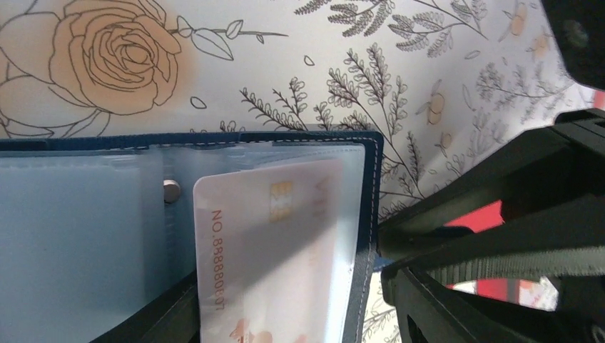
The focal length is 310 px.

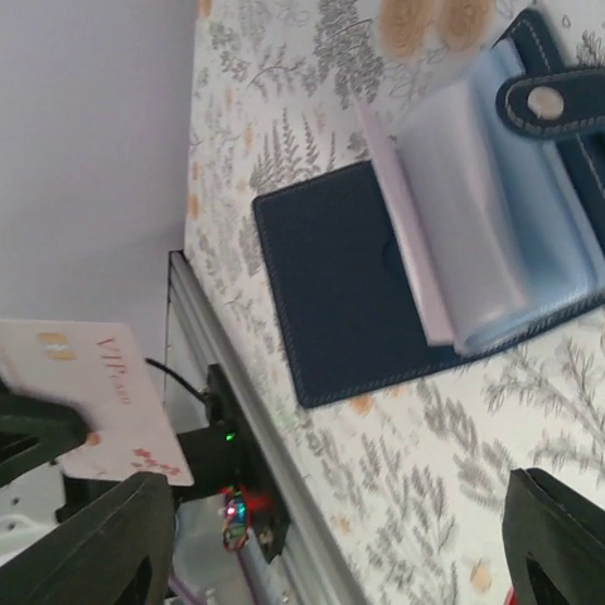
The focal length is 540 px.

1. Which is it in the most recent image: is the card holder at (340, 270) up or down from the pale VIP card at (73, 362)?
Up.
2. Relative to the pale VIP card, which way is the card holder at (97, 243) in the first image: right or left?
Left.
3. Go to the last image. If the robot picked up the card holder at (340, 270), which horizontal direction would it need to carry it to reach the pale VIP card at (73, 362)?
Left.
